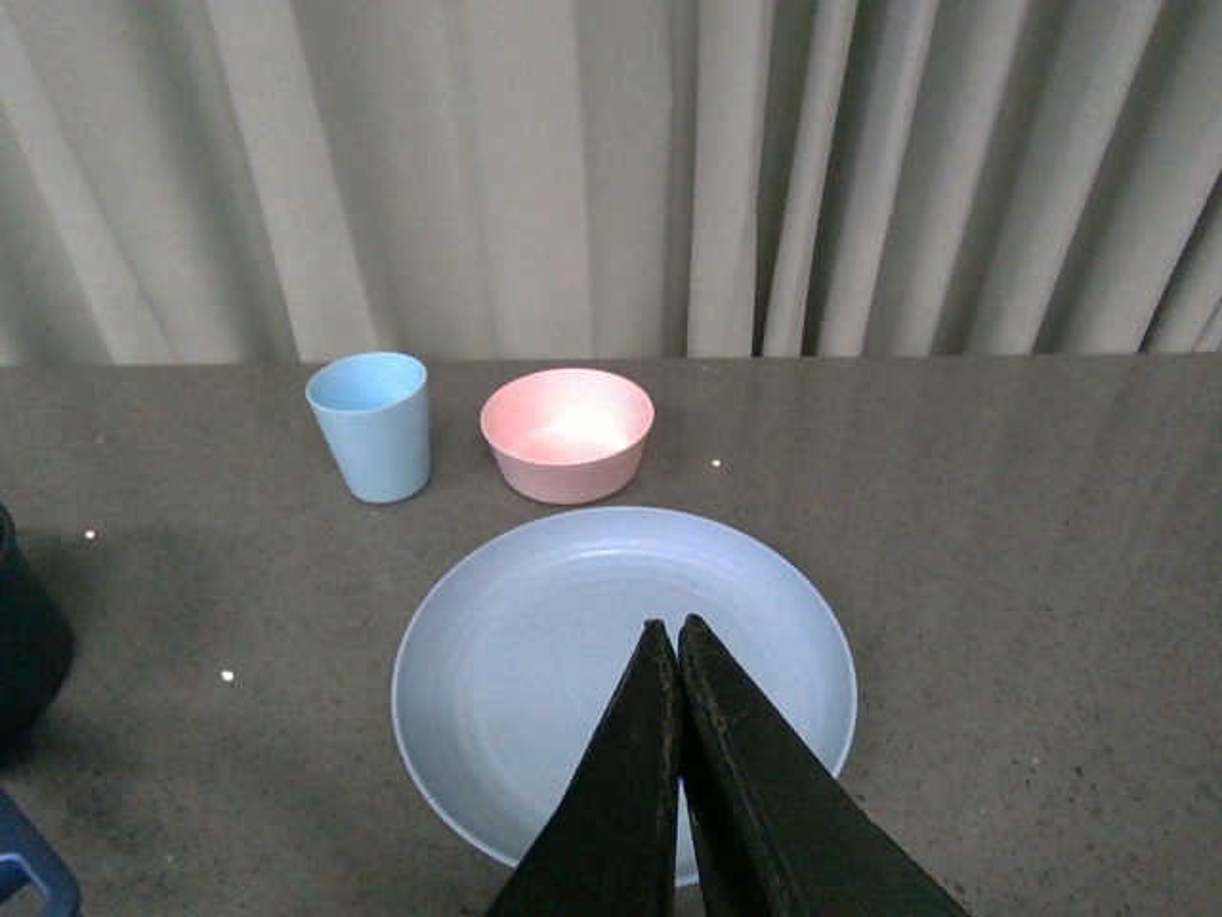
Question: The cup at <371, 449> gets reached by a sideways scan starting at the image centre if the scan goes which way, right or left?
Answer: left

Question: Sweeping sideways from the photo's centre, which direction gets you to the cup at <371, 449> before you hit the edge, right or left?
Answer: left

